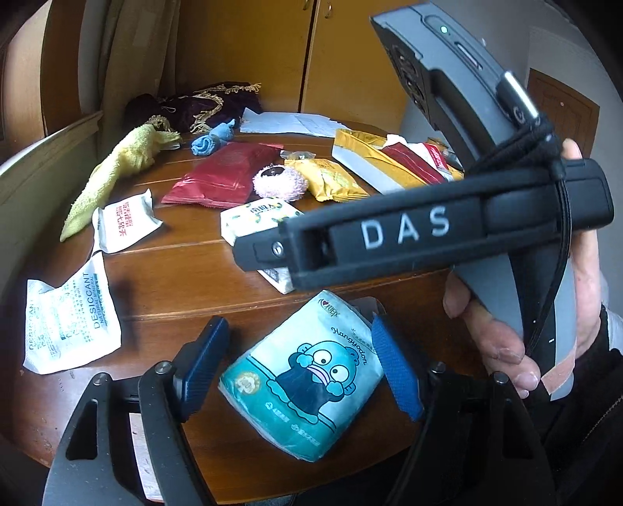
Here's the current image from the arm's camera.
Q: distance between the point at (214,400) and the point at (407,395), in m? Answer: About 0.084 m, straight-line.
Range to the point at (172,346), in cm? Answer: About 10.8 cm.
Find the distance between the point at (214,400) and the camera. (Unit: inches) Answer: It's about 3.6 in away.
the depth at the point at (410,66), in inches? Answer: The depth is 2.9 in.
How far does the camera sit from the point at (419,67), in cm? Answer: 6.1 cm from the camera.
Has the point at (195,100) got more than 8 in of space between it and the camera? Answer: yes
